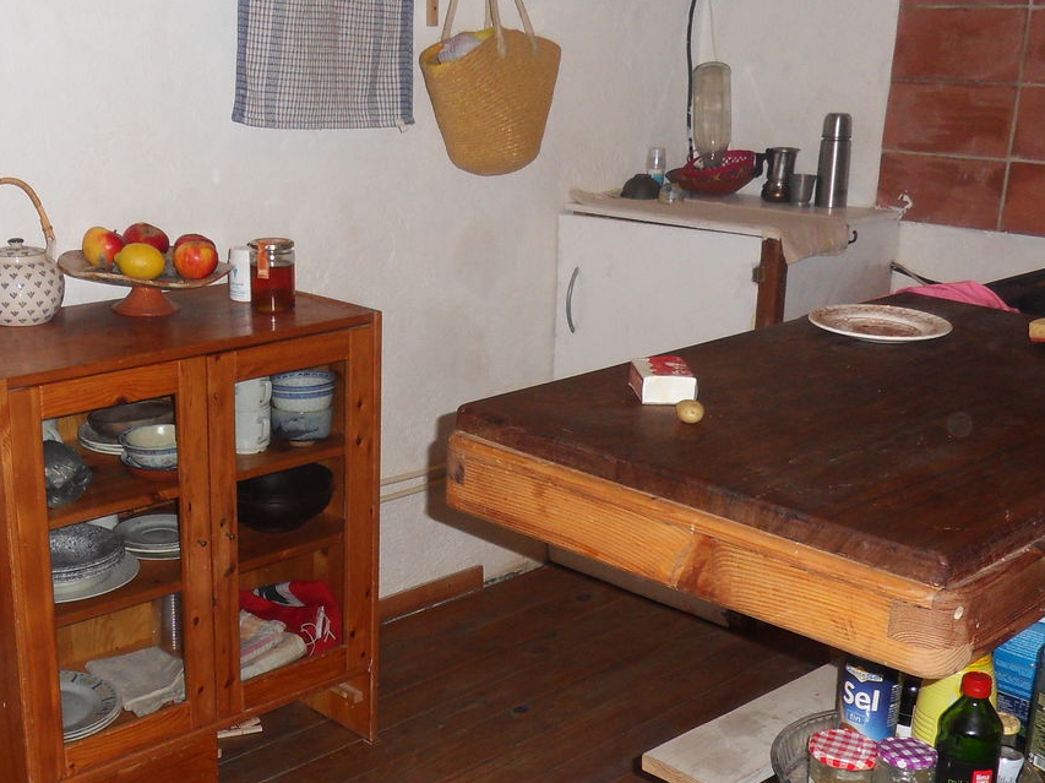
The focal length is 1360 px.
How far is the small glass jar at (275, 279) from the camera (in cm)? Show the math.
Endpoints: (272, 237), (273, 312)
Physical size ~ 12.5 cm
Size in pixels = sqrt((273 - 272)**2 + (312 - 237)**2) = 75 px
Depth = focal length * physical size / size in pixels = 1360 * 12.5 / 75 = 226.7 cm
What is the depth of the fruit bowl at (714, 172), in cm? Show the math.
Endpoints: (671, 182), (759, 159)
Physical size ~ 22.9 cm
Size in pixels = sqrt((759 - 671)**2 + (182 - 159)**2) = 91 px
Depth = focal length * physical size / size in pixels = 1360 * 22.9 / 91 = 342.2 cm
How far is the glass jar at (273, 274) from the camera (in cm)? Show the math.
Endpoints: (272, 237), (273, 311)
Physical size ~ 12.4 cm
Size in pixels = sqrt((273 - 272)**2 + (311 - 237)**2) = 74 px
Depth = focal length * physical size / size in pixels = 1360 * 12.4 / 74 = 227.9 cm
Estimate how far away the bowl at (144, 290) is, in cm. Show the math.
Endpoints: (56, 258), (228, 277)
Physical size ~ 28.6 cm
Size in pixels = sqrt((228 - 56)**2 + (277 - 258)**2) = 173 px
Depth = focal length * physical size / size in pixels = 1360 * 28.6 / 173 = 224.8 cm
